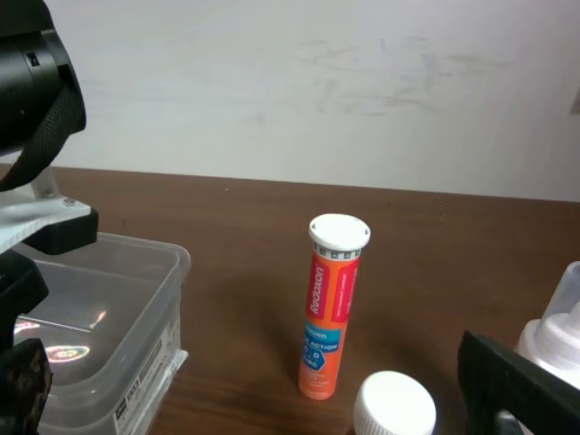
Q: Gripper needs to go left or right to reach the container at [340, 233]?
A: right
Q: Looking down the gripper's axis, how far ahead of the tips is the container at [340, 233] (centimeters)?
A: 12.4 cm
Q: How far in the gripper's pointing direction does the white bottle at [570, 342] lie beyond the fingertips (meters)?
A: 0.069 m
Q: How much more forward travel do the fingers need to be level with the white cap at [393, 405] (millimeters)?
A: 36 mm
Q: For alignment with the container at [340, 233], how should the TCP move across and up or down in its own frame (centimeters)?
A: 5.6 cm to the right and 2.9 cm down
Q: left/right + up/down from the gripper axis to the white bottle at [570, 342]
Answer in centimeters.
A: 15.5 cm to the right and 5.7 cm down
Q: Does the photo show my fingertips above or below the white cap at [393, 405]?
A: above
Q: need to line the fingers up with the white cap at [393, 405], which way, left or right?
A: right
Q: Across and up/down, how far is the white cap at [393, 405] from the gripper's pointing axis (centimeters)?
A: 6.0 cm to the right and 5.8 cm down
